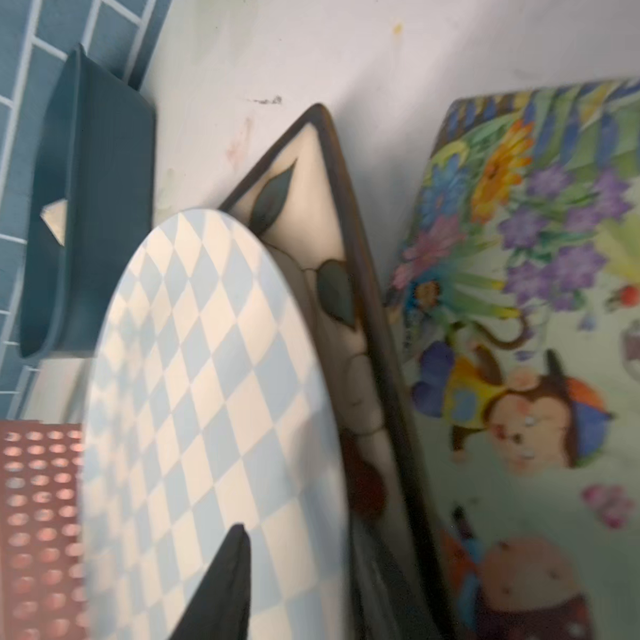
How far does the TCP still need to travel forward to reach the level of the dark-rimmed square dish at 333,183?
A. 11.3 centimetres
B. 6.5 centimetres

B

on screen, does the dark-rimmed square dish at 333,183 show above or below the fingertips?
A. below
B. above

B

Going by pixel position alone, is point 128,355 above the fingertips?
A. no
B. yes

B

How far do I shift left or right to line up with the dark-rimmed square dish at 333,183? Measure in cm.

right by 1.3 centimetres

